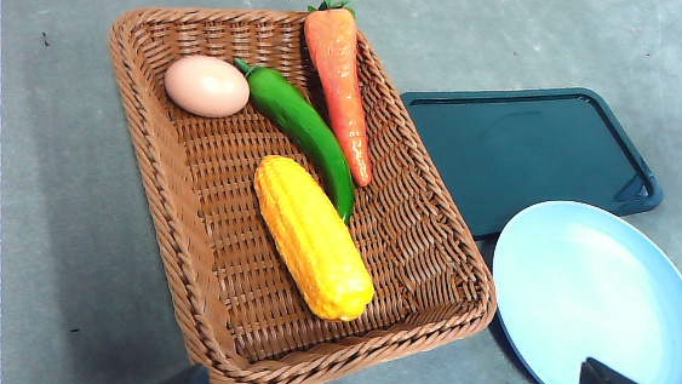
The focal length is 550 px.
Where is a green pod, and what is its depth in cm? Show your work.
Pixel: (279, 98)
Edge pixels: (254, 65), (354, 197)
Apparent size = √((354 - 254)² + (197 - 65)²) = 166 px
Physical size ≈ 13.5 cm
Distance = focal length × physical size / apparent size = 550 × 13.5 / 166 = 44.7 cm
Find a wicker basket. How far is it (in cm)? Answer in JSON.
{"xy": [246, 321], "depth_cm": 35.6}
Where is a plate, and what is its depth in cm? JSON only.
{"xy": [588, 288], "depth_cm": 48.5}
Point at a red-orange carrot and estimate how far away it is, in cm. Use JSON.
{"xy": [330, 24], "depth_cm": 42.7}
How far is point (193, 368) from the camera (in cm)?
11.7
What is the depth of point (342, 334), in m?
0.374
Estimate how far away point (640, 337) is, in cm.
47.6
